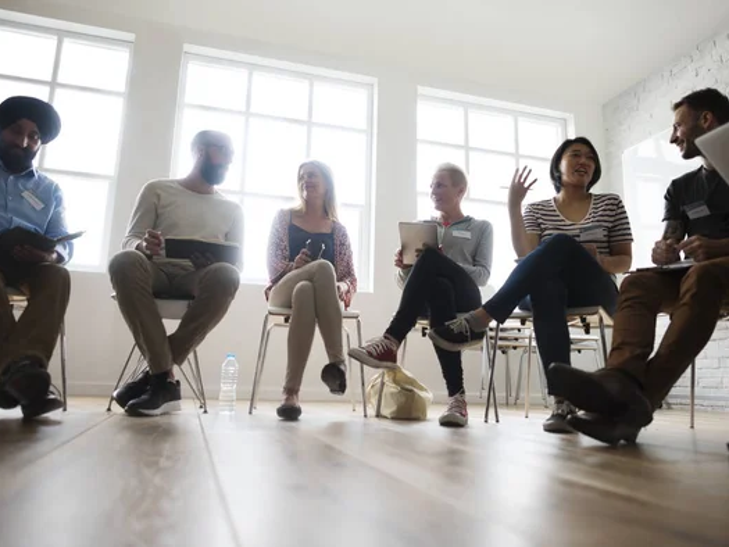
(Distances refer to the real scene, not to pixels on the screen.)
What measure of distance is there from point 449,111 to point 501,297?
3.49 metres

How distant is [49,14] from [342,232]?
10.1 ft

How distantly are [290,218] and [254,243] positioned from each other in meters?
1.73

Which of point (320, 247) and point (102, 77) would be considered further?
point (102, 77)

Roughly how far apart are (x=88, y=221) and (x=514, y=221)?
308 cm

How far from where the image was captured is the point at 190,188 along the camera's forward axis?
2.23 m

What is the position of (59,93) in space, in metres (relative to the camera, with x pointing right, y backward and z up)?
(-2.25, -3.89, 1.32)

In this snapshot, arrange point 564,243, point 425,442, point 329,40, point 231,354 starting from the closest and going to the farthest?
point 425,442 < point 564,243 < point 231,354 < point 329,40

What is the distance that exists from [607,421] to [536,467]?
38 centimetres

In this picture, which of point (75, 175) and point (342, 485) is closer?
point (342, 485)

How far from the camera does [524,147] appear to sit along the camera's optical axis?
501 cm

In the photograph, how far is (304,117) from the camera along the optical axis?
4.38 metres

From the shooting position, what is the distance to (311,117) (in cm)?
439

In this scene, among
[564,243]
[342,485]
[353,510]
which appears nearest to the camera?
[353,510]

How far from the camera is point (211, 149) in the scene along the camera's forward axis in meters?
2.25

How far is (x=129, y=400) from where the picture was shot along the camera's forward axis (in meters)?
1.77

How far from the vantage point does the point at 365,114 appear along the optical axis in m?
4.53

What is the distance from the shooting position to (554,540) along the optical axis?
1.20 feet

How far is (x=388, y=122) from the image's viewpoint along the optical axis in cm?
441

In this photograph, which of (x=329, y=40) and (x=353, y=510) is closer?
(x=353, y=510)

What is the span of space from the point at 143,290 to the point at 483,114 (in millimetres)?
3954

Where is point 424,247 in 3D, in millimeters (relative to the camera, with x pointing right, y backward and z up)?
(224, -2003, 97)

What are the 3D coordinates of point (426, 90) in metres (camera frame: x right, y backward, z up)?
(0.54, -4.64, 1.59)
